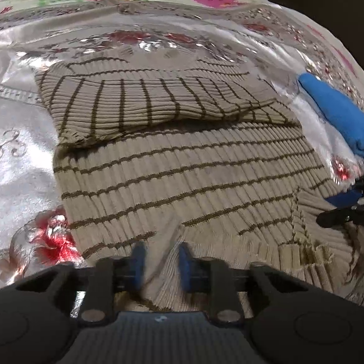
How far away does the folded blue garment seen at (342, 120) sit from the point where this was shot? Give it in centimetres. 38.9 cm
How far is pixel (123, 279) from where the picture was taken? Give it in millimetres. 95 mm
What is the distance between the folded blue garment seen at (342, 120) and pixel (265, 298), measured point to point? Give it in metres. 0.475 m
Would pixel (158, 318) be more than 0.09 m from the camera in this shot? no
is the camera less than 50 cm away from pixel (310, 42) no
